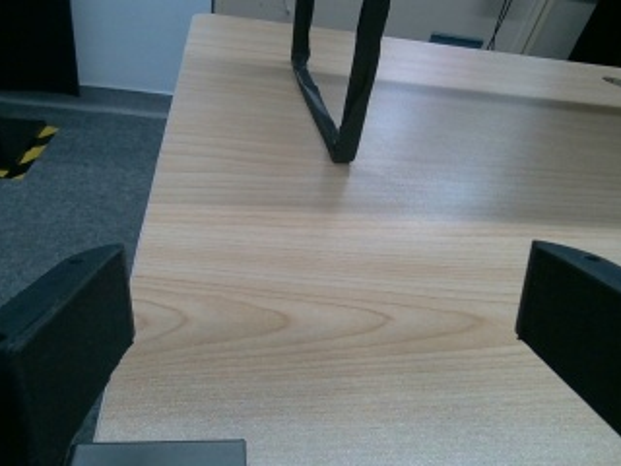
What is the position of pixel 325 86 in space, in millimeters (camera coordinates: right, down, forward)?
(11, -120, 347)

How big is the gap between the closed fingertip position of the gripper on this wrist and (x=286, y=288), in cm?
4.4

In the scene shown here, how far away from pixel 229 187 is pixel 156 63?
154.3 cm

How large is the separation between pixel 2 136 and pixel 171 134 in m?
1.359

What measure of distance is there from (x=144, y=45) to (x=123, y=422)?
1.641 m

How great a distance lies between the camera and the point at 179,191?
0.623 ft

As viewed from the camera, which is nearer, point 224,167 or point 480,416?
point 480,416

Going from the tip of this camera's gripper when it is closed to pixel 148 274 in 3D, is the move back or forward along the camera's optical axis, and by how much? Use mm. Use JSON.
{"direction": "forward", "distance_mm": 33}

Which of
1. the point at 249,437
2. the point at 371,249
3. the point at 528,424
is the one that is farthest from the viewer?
the point at 371,249

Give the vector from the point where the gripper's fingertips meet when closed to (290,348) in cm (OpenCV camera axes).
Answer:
(-0.8, 2.9, 2.1)

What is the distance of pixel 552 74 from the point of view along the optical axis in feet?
1.714

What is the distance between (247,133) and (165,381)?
0.548 feet

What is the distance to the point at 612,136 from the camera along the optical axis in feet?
1.205

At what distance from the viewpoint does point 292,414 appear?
4.61 inches

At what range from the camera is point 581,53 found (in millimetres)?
1454

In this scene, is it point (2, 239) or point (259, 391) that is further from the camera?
point (2, 239)

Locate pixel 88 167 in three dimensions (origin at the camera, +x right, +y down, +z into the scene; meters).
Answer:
(-0.661, -0.194, 1.204)

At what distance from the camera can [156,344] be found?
12.5 cm

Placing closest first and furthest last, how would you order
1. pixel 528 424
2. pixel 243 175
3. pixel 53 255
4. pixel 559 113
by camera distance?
pixel 528 424 < pixel 243 175 < pixel 559 113 < pixel 53 255

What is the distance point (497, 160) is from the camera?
28.5 cm

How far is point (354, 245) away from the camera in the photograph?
0.183 metres

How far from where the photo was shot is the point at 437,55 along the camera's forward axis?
504mm

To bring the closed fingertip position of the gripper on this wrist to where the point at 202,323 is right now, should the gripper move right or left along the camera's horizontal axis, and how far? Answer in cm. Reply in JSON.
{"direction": "left", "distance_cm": 3.6}

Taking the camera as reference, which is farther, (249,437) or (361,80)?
(361,80)

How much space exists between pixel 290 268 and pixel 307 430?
0.209 feet

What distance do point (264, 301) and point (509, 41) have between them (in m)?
1.880

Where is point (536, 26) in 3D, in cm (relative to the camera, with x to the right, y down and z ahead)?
(85.0, -78.1, 164.6)
